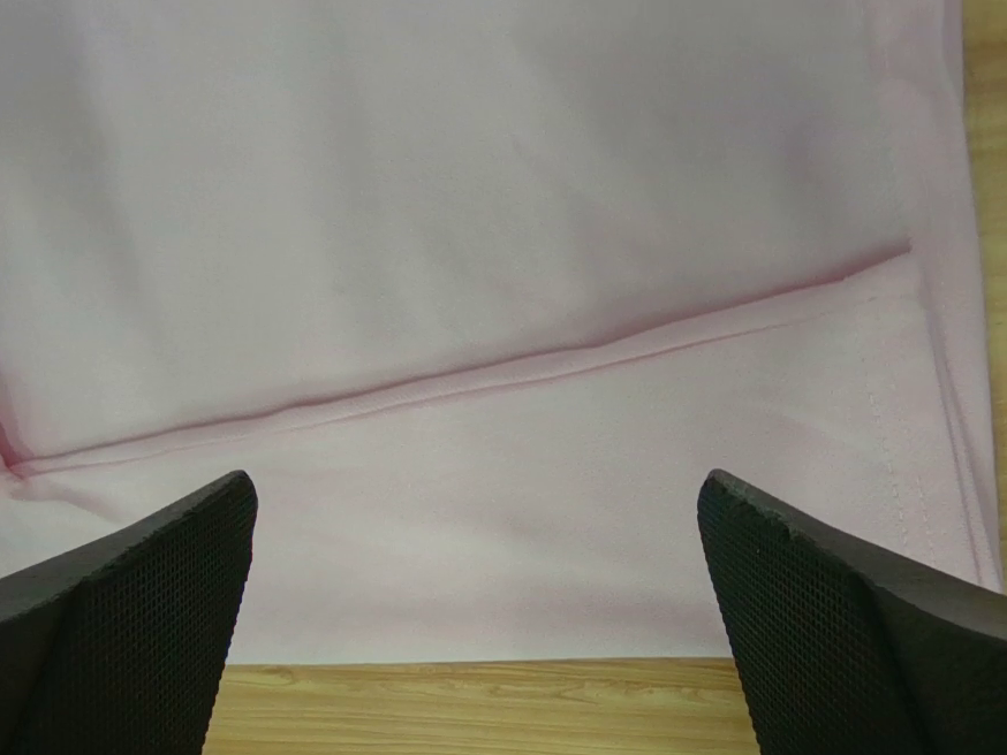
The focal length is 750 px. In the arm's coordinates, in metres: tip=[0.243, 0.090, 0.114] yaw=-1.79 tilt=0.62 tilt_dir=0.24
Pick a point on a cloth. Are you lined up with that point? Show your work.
Cloth: at (479, 252)
Where the gripper would land, going straight down: (582, 345)
Gap right in the image ≈ -0.034 m
Gap up in the image ≈ 0.029 m
Image right, in the arm's axes = (cos(yaw), sin(yaw)) = (cos(-1.79), sin(-1.79)) = (-0.217, -0.976)
Image up, in the arm's axes = (-sin(yaw), cos(yaw)) = (0.976, -0.217)
Move = gap right × image right + gap up × image up = -0.034 × (-0.217, -0.976) + 0.029 × (0.976, -0.217) = (0.036, 0.027) m
Target = tip + move = (0.243, 0.090) + (0.036, 0.027) = (0.279, 0.117) m
Distance to move = √(0.036² + 0.027²) = 0.045 m
Lined up (within 0.02 m)? 0.045 ≥ 0.02, so no
